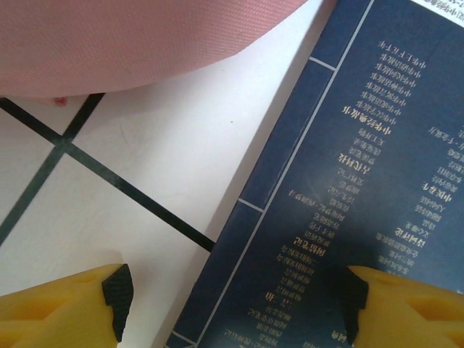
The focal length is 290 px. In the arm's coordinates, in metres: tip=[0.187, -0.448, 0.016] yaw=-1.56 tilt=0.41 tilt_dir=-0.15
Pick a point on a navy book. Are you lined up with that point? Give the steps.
Navy book: pixel (355, 183)
Going straight down, the gripper lands at: (233, 273)
Gap right in the picture ≈ 0.043 m
Gap up in the picture ≈ 0.032 m
Picture right, in the arm's axes = (cos(yaw), sin(yaw)) = (cos(-1.56), sin(-1.56)) = (0.011, -1.000)
Picture up, in the arm's axes = (-sin(yaw), cos(yaw)) = (1.000, 0.011)
Move = gap right · picture right + gap up · picture up = 0.043 · (0.011, -1.000) + 0.032 · (1.000, 0.011) = (0.032, -0.043) m
New position = tip + move = (0.187, -0.448) + (0.032, -0.043) = (0.219, -0.491) m
Length of the move = √(0.032² + (-0.043)²) = 0.054 m
Lined up (within 0.02 m)? 0.054 ≥ 0.02, so no
